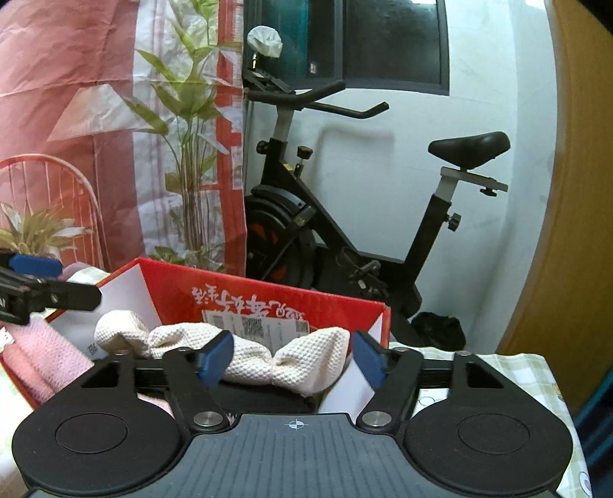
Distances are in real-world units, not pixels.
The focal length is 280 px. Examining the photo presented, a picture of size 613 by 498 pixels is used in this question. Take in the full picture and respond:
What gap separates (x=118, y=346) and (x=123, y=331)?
21mm

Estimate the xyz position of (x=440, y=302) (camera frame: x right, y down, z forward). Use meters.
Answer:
(0.617, 0.145, 1.085)

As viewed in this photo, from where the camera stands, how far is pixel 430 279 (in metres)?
1.078

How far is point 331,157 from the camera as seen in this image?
1147 mm

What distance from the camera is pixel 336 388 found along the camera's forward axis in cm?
25.0

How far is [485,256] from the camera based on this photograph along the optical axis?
0.922 metres

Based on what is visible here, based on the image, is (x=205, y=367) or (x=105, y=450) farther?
(x=205, y=367)

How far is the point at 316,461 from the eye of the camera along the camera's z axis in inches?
1.76

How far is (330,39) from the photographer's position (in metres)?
1.064

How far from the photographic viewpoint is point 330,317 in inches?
10.63

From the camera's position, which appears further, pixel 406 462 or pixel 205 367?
pixel 205 367

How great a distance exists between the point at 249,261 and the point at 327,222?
0.380 metres

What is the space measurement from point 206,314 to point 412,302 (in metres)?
0.774

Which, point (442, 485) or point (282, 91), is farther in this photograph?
point (282, 91)

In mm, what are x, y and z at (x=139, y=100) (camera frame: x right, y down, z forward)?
(-383, -416, 548)

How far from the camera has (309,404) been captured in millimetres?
243

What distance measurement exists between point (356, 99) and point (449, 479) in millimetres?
1221

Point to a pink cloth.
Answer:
[46,356]
